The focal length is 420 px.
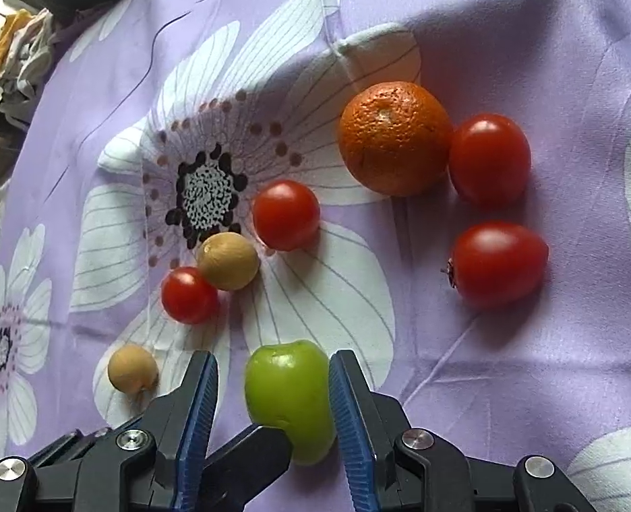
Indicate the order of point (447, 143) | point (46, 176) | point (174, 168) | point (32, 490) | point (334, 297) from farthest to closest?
point (46, 176), point (174, 168), point (334, 297), point (447, 143), point (32, 490)

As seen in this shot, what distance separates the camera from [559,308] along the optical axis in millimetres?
110

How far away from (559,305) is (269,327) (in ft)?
0.380

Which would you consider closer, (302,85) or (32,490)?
(32,490)

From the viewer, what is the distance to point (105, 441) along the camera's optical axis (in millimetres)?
73

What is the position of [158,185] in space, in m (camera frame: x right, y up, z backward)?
(-0.084, 0.038, -0.212)

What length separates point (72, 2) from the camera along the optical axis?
468 millimetres

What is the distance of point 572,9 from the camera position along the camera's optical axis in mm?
107

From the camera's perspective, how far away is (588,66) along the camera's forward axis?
0.338ft

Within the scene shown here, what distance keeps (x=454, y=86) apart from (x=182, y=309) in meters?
0.149

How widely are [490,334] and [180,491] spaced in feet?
0.334

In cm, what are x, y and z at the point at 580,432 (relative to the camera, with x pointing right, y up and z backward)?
(7.2, -4.6, -8.8)

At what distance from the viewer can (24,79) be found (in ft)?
1.671

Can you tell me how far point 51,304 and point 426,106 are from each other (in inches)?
11.73

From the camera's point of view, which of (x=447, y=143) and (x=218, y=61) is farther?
(x=218, y=61)

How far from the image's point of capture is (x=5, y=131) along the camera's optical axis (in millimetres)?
1054

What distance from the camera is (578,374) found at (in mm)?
96

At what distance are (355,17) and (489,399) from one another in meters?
0.158

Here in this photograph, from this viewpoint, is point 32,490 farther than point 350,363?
No

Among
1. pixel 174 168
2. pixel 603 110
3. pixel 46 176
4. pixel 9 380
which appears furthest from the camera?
pixel 46 176

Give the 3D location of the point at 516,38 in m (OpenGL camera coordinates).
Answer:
(0.076, 0.079, -0.125)

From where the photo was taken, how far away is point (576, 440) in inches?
3.46
